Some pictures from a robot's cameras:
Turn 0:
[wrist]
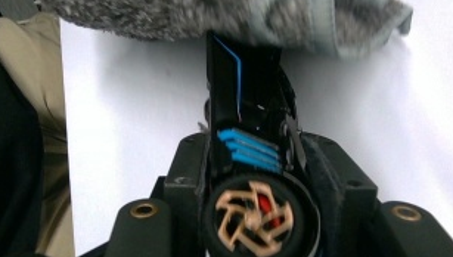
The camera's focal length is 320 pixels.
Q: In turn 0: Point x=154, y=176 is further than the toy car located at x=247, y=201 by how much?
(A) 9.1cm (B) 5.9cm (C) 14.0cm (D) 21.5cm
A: (A)
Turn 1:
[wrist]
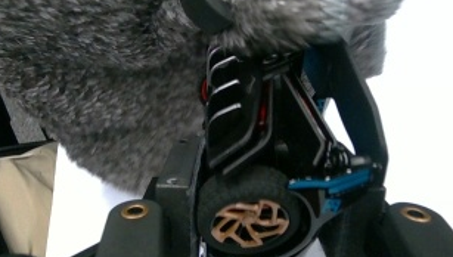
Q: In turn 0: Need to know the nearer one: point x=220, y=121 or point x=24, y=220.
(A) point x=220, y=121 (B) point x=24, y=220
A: (A)
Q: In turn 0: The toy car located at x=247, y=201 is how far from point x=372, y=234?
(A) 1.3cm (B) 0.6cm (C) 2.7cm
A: (C)
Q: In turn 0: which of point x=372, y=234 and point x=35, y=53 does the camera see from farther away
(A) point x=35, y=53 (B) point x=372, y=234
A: (A)
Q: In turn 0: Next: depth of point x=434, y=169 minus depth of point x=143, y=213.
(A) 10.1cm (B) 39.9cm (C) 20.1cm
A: (A)
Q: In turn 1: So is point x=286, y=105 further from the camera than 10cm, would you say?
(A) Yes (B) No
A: (B)
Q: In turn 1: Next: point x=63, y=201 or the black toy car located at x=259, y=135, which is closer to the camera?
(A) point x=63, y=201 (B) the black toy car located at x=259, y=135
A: (B)
